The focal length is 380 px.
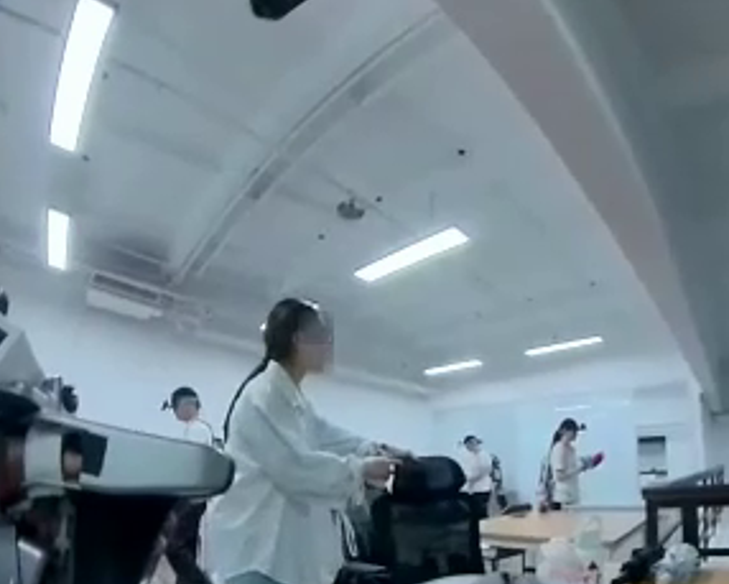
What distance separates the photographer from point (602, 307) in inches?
196.76

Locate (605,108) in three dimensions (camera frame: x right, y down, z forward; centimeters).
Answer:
(70.7, -63.5, 104.9)

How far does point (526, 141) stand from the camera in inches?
116.65

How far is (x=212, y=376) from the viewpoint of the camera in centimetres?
606.1

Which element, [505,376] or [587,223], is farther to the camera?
[505,376]

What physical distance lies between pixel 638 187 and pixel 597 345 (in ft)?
16.422

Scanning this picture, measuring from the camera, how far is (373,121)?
3136 mm

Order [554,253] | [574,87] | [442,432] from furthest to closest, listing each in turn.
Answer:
[442,432]
[554,253]
[574,87]

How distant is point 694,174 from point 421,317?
4434 millimetres

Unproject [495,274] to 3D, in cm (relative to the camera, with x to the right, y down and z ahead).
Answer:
(164.5, -27.0, 480.2)

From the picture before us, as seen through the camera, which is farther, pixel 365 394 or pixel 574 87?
pixel 365 394

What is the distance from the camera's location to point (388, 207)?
13.322 feet

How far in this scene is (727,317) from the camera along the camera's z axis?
3.844 meters

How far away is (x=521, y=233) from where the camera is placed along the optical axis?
400.5 cm

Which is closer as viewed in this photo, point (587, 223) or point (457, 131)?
point (457, 131)

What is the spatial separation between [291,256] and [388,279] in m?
1.269

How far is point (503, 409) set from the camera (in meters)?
5.827

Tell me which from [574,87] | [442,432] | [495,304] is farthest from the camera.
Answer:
[442,432]

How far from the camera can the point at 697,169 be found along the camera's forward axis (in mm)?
2371

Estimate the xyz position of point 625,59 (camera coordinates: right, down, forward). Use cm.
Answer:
(148.1, -159.5, 197.0)

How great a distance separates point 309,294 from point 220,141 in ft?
9.754

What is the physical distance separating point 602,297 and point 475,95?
3.572 meters

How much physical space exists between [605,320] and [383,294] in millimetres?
3536
